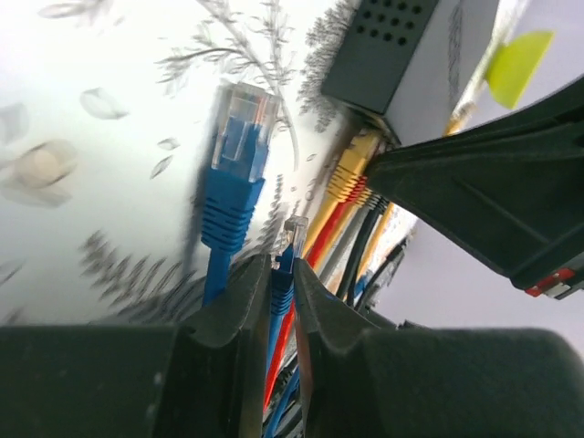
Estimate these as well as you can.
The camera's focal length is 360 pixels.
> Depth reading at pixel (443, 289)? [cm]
Depth: 77.8 cm.
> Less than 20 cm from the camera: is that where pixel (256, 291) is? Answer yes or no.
Yes
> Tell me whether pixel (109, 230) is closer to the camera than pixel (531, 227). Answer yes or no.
Yes
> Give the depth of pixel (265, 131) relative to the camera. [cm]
I'd say 9.1 cm.
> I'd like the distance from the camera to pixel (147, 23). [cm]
Approximately 6.2 cm.
